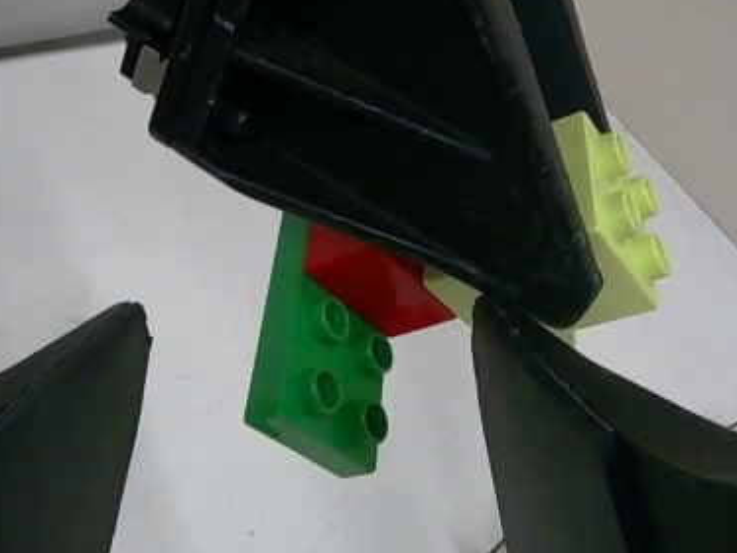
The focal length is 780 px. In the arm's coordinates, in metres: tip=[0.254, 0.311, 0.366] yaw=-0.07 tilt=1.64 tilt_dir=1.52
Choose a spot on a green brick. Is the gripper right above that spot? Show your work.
Green brick: at (322, 363)
Going straight down, the gripper lands at: (303, 342)
Gap right in the image ≈ 0.004 m
Gap up in the image ≈ -0.002 m
Image right, in the arm's axes = (cos(yaw), sin(yaw)) = (cos(-0.07), sin(-0.07)) = (0.998, -0.070)
Image up, in the arm's axes = (-sin(yaw), cos(yaw)) = (0.070, 0.998)
Move = gap right × image right + gap up × image up = 0.004 × (0.998, -0.070) + (-0.002) × (0.070, 0.998) = (0.004, -0.002) m
Target = tip + move = (0.254, 0.311) + (0.004, -0.002) = (0.258, 0.309) m
Length of the move = √(0.004² + (-0.002)²) = 0.004 m
Lined up (within 0.02 m)? 0.004 < 0.02, so yes
